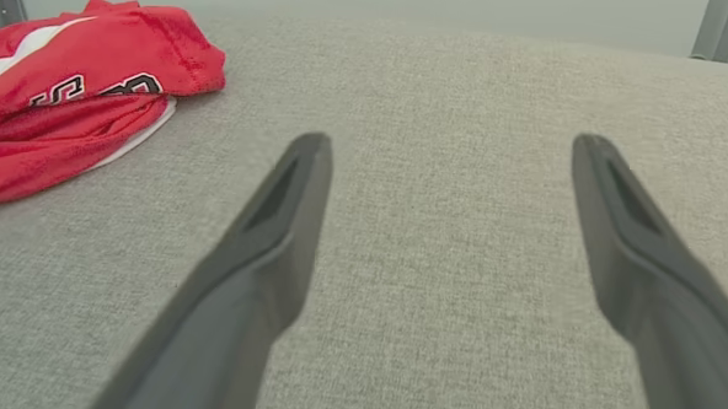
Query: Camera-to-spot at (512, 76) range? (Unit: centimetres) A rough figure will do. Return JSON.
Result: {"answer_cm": 39}
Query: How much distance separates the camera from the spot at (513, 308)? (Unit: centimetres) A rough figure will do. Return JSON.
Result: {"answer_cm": 24}
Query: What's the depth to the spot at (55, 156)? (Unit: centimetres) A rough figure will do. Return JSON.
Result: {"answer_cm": 30}
